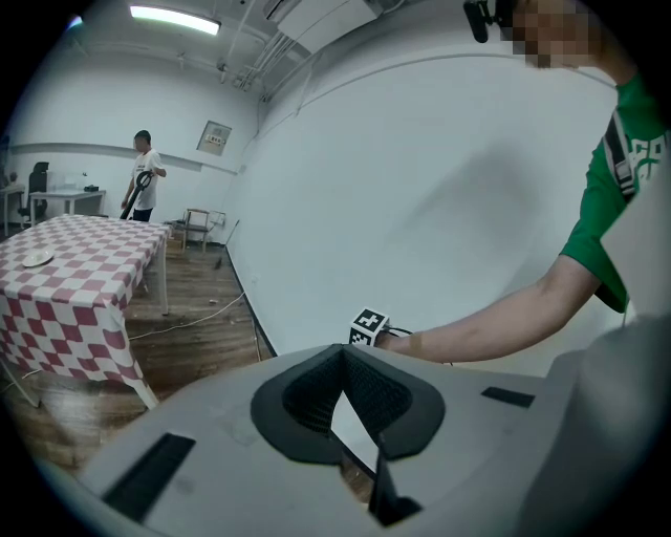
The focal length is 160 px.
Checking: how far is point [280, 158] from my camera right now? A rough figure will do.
130cm

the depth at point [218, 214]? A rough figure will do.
243cm

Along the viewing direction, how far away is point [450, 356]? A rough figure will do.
23cm

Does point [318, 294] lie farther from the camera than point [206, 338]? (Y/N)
N

